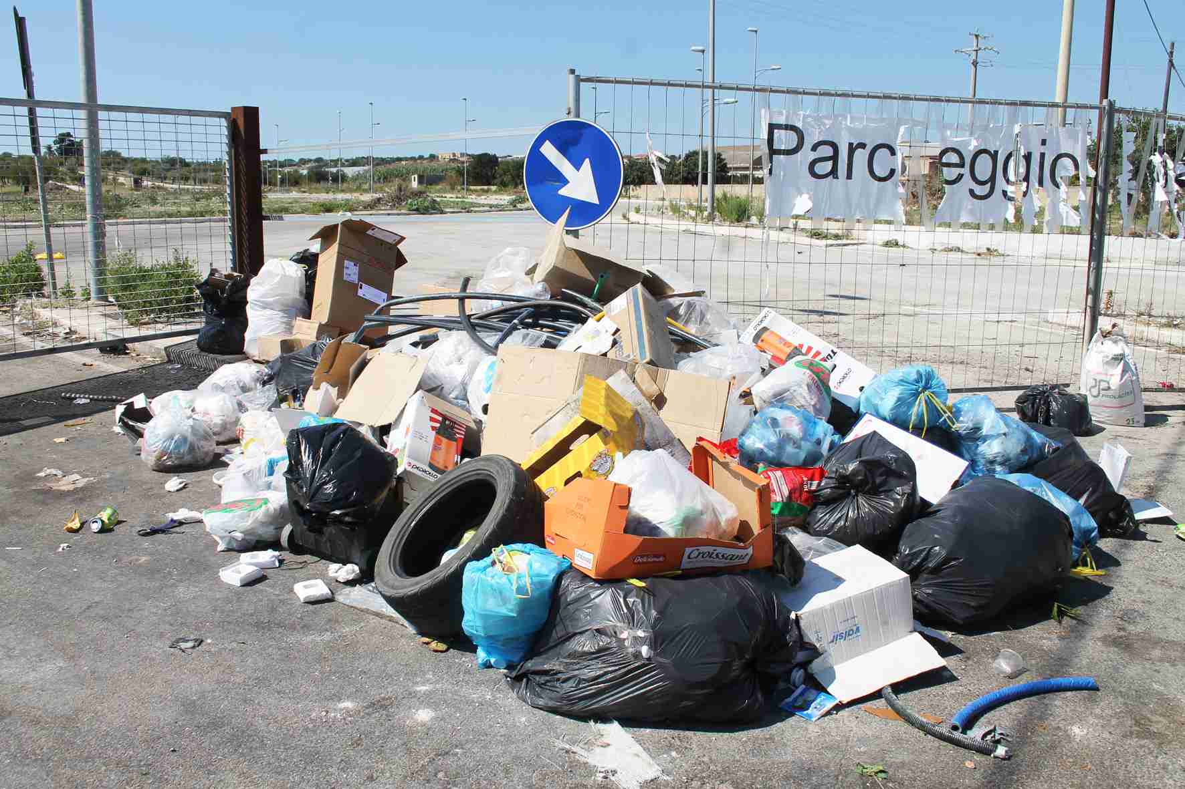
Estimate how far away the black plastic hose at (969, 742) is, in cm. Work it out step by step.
Edges: (885, 702), (1009, 750)
Physical size ≈ 39.4 cm
Size in pixels = √((1009 - 885)² + (750 - 702)²) = 133 px
Focal length ≈ 940 px
Depth = focal length · physical size / size in pixels = 940 · 39.4 / 133 = 278.5 cm
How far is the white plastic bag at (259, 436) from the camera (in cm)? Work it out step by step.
Edges: (238, 435), (285, 435)
Physical size ≈ 25.0 cm
Size in pixels = 285 - 238 = 47 px
Depth = focal length · physical size / size in pixels = 940 · 25.0 / 47 = 500.0 cm
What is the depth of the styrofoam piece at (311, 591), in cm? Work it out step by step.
Edges: (295, 594), (329, 589)
Physical size ≈ 13.6 cm
Size in pixels = √((329 - 295)² + (594 - 589)²) = 34 px
Depth = focal length · physical size / size in pixels = 940 · 13.6 / 34 = 376.0 cm
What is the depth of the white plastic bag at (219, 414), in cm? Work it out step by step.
Edges: (219, 392), (219, 443)
Physical size ≈ 30.5 cm
Size in pixels = 443 - 392 = 51 px
Depth = focal length · physical size / size in pixels = 940 · 30.5 / 51 = 562.2 cm
